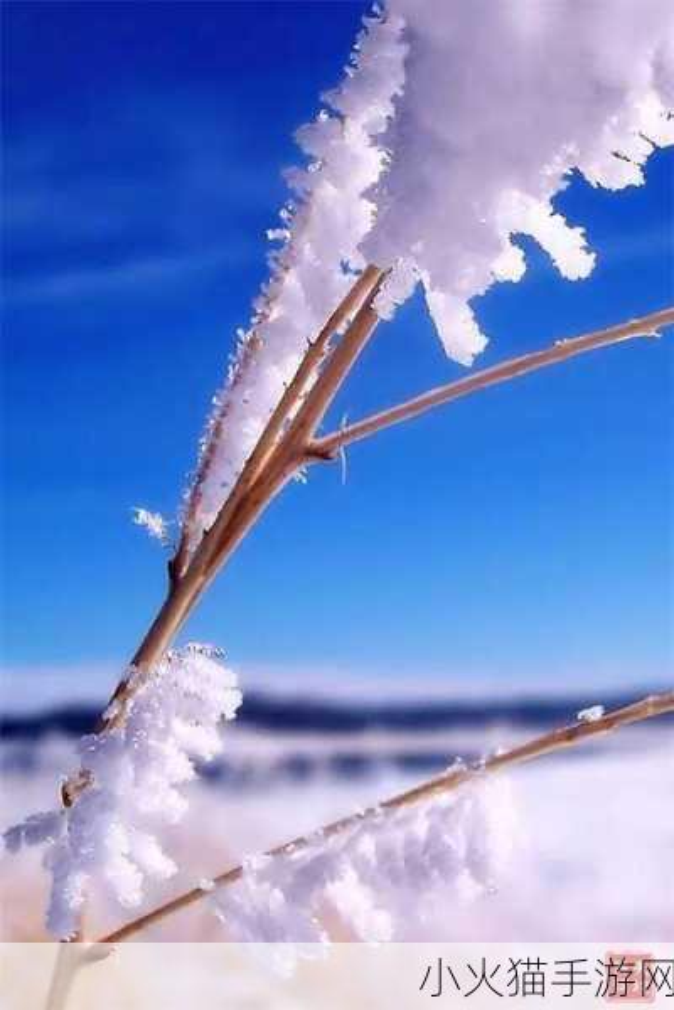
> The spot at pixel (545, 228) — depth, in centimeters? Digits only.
26.2
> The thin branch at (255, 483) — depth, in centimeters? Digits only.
28.1
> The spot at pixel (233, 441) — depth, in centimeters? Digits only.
29.3
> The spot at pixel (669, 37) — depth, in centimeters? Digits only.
24.3
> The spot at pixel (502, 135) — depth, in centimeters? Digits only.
24.5
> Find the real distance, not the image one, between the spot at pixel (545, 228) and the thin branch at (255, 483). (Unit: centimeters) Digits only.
5.4
